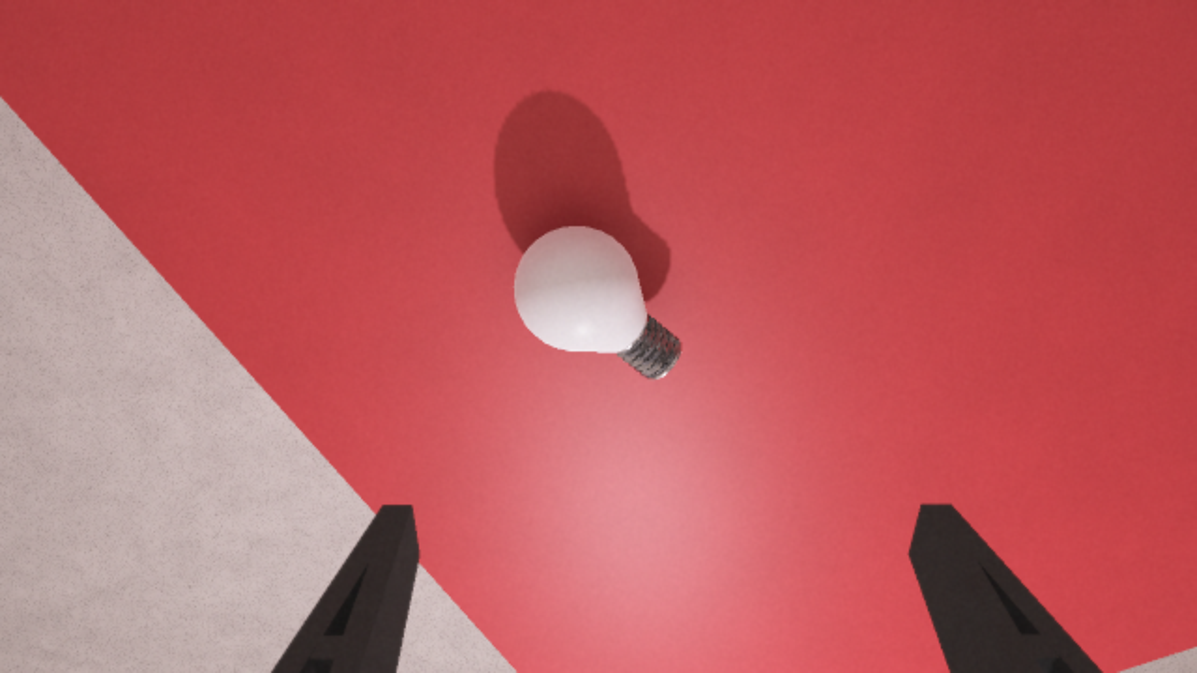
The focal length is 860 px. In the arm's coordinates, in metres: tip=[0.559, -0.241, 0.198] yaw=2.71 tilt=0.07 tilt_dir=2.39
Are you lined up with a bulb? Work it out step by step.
Bulb: at (591, 300)
Going straight down, the gripper lands at: (577, 52)
Error right in the image ≈ 0.002 m
Error up in the image ≈ -0.090 m
Image right, in the arm's axes = (cos(yaw), sin(yaw)) = (cos(2.71), sin(2.71)) = (-0.908, 0.418)
Image up, in the arm's axes = (-sin(yaw), cos(yaw)) = (-0.418, -0.908)
Move = error right × image right + error up × image up = 0.002 × (-0.908, 0.418) + (-0.090) × (-0.418, -0.908) = (0.036, 0.083) m
New position = tip + move = (0.559, -0.241) + (0.036, 0.083) = (0.595, -0.158) m
Length of the move = √(0.036² + 0.083²) = 0.090 m
Lined up (within 0.02 m)? 0.090 ≥ 0.02, so no
